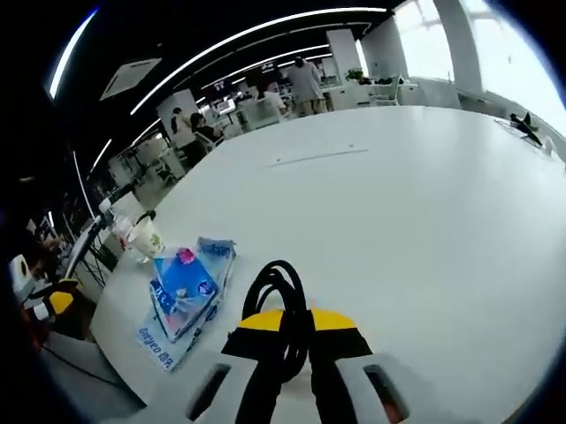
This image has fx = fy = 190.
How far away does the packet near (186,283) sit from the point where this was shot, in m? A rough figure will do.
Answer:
Estimated at 0.2 m.
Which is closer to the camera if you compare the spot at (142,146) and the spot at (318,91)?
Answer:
The spot at (318,91) sits closer.
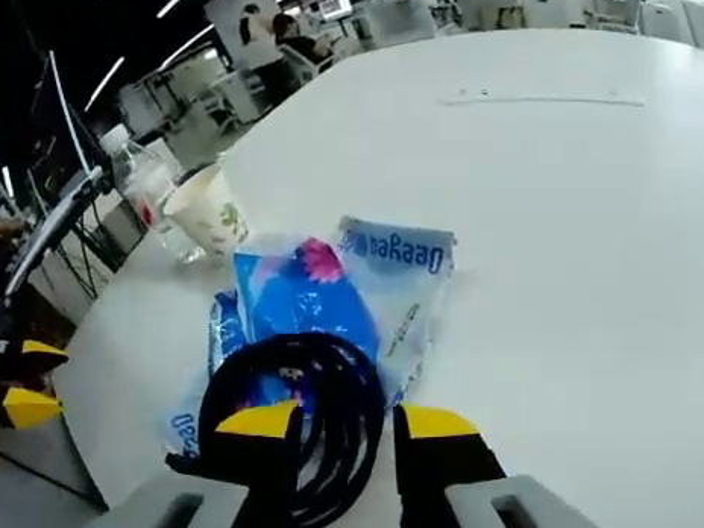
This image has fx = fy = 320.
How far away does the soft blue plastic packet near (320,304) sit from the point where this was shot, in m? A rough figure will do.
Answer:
Estimated at 0.2 m.
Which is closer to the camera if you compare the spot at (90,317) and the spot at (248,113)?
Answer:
The spot at (90,317) sits closer.
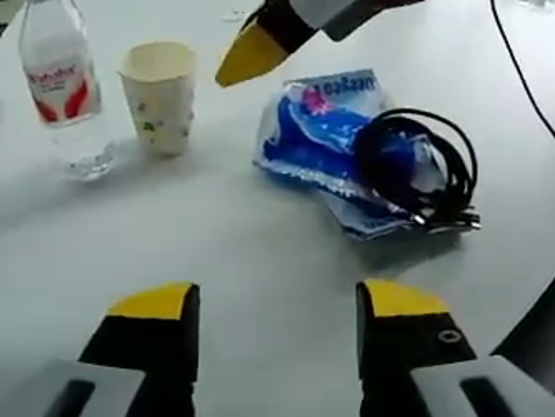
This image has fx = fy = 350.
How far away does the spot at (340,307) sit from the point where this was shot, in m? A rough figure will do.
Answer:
Estimated at 0.2 m.
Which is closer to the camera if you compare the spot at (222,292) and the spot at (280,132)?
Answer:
The spot at (222,292) sits closer.
